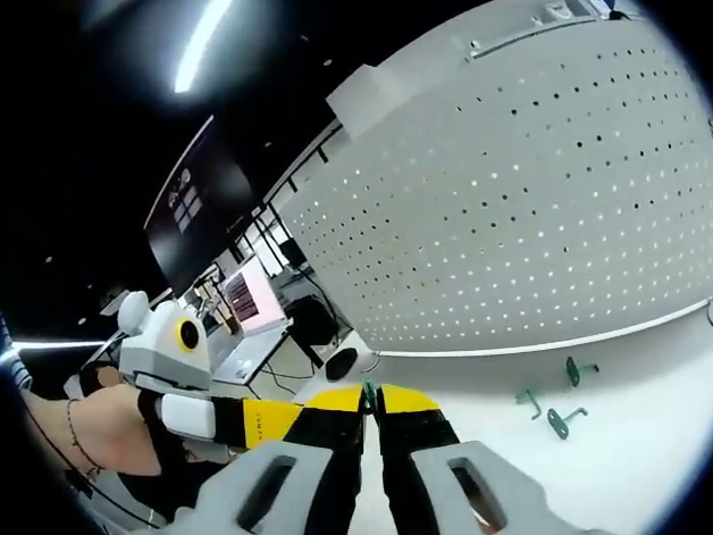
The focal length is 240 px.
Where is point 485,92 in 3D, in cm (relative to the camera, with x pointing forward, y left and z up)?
(16.1, -12.2, 17.2)

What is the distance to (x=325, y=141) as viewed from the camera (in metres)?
3.737

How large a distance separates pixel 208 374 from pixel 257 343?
628 millimetres

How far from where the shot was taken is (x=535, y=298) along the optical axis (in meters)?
0.237

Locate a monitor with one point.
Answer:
[246,294]

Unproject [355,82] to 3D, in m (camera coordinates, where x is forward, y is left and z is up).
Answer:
(2.353, 0.043, 2.323)

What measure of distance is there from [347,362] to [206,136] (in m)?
0.731

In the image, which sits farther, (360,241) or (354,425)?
(360,241)

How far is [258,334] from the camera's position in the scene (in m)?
0.808

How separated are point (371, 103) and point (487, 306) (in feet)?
9.710

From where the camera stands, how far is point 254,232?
5.091m

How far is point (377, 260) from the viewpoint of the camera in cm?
36.6

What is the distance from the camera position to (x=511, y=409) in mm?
214

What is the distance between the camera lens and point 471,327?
0.321 m

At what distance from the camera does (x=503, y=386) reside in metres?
0.254

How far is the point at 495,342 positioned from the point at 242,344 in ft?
2.812

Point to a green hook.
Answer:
(369, 391)

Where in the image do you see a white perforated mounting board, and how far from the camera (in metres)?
[536,186], 0.181 metres

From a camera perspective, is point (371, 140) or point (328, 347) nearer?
point (371, 140)
